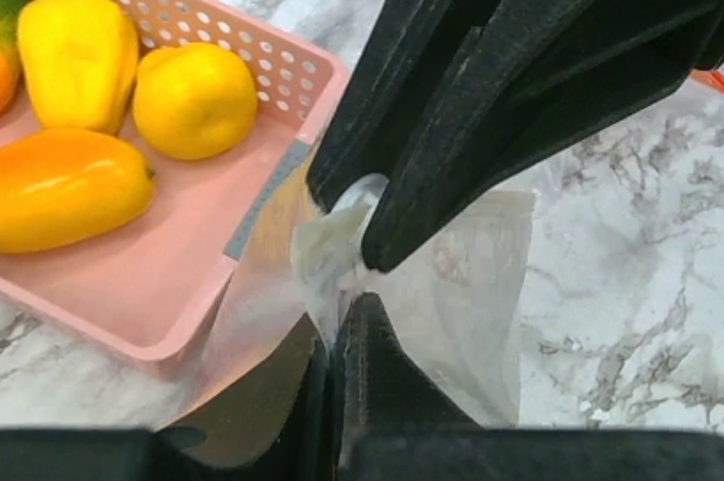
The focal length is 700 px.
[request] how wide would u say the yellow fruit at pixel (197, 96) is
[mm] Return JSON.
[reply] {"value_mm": 73}
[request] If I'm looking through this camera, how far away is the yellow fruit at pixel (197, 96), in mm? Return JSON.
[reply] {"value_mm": 409}
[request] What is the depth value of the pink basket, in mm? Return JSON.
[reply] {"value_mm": 416}
